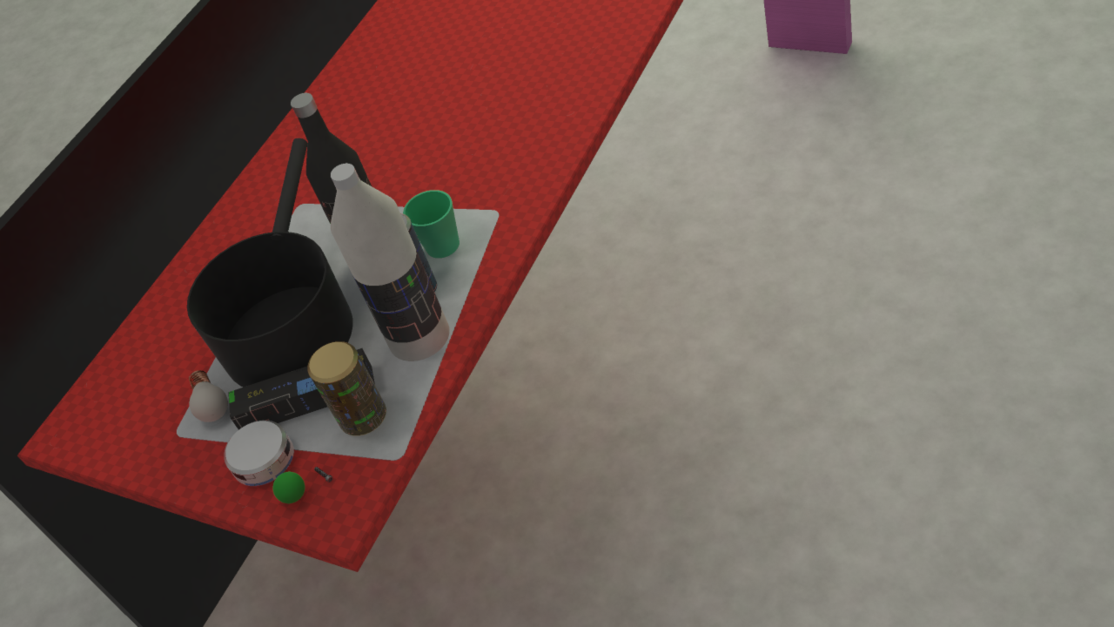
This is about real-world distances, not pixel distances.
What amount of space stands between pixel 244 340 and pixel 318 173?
246 millimetres

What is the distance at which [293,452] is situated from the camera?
1610 mm

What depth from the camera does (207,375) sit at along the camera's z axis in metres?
1.71

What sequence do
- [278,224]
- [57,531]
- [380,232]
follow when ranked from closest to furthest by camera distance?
[380,232] → [278,224] → [57,531]

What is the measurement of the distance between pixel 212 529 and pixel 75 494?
0.37 metres

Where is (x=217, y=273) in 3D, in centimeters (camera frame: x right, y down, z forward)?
(-48.0, -5.6, 174.0)

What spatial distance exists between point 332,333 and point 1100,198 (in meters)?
1.69

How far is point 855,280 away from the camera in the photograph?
8.325 ft

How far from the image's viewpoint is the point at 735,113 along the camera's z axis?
295.6 centimetres

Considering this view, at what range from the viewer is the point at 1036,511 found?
2.12 metres

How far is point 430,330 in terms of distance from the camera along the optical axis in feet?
5.41

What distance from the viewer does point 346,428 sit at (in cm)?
159.7

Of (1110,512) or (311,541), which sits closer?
(311,541)

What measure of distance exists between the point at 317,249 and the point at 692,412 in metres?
0.96

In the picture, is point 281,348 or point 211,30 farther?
point 211,30

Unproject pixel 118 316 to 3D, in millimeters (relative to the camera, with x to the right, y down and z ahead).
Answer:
(-709, 5, 1993)

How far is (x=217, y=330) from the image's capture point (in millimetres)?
1751
